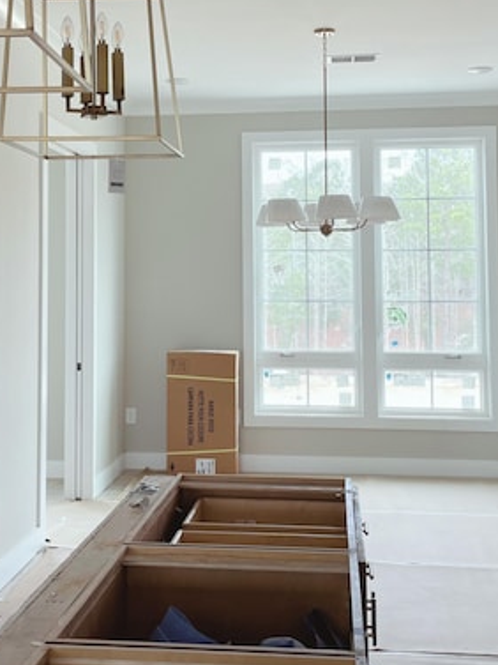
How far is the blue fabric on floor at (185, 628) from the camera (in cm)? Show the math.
Endpoints: (150, 637), (215, 640)
Actual span ≈ 13.5 cm
Span in the image = √((215 - 150)² + (640 - 637)²) = 65 px
Focal length ≈ 690 px
Distance from the camera = focal length × actual span / span in the image = 690 × 13.5 / 65 = 143.3 cm
